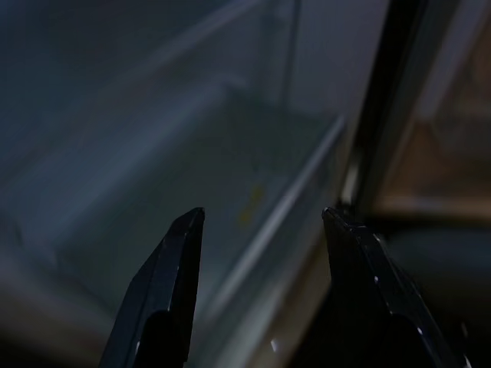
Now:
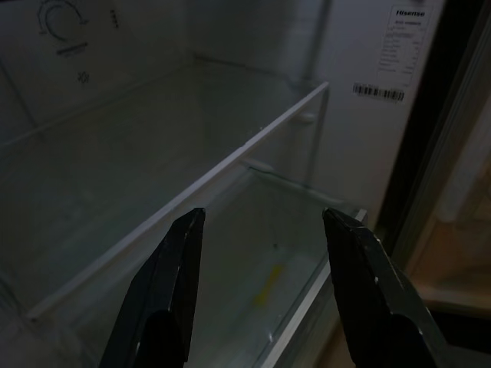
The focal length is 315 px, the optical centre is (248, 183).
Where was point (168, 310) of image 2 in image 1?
on the gripper
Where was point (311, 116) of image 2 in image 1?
[285, 17]
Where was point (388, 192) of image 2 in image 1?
[368, 96]
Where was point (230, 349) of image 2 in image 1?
[214, 267]
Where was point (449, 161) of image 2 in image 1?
[431, 49]
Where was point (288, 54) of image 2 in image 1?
out of view
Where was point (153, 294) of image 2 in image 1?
on the gripper
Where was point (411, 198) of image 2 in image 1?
[391, 99]
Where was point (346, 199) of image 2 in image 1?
[325, 110]
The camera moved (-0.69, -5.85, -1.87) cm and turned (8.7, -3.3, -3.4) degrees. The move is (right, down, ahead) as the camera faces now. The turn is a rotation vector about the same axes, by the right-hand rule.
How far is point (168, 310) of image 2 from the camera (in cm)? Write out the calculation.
In image 1: it moves with the camera, so can't triangulate
Depth by eye ~ 6.6 cm
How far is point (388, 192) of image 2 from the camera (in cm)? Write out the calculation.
In image 1: (368, 96)
Lens distortion: small
Without the rotation = (368, 96) rotated by (-8.7, 3.3, 3.4) degrees = (389, 152)
Shift in y = 152 - 192 = -40 px
Pixels from centre = 152 - 183 = -31 px
Depth = (focal length * move down - pixels from centre * move ahead) / shift = (315 * (-5.85) - (-31) * (-1.87)) / (-40) = (-1842.75 - 57.97) / (-40) = -1900.72 / (-40) = 47.5 cm
